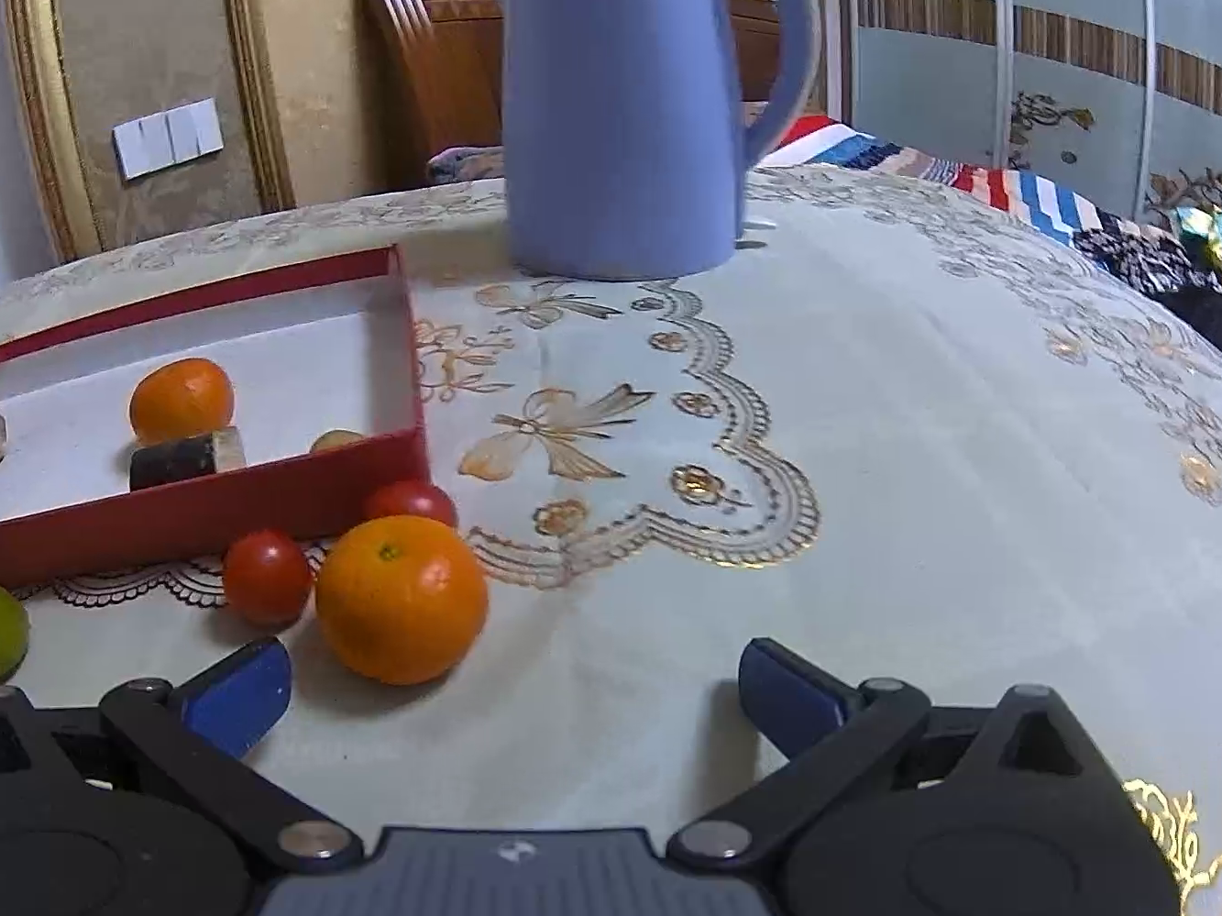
Prompt: Would pushing the blue kettle away from the orange at 398,589 send it rightward in this image?
A. no
B. yes
Response: B

Prompt: Should a centred tool travel away from or towards the left side of the frame to grab the orange at 398,589?
A. towards
B. away from
Response: A

Prompt: Rebuilding this photo as paper cutout layers, should the orange at 398,589 be placed behind the blue kettle?
A. yes
B. no
Response: B

Prompt: Does reaching the orange at 398,589 with the camera take a longer move than reaching the blue kettle?
A. yes
B. no
Response: B

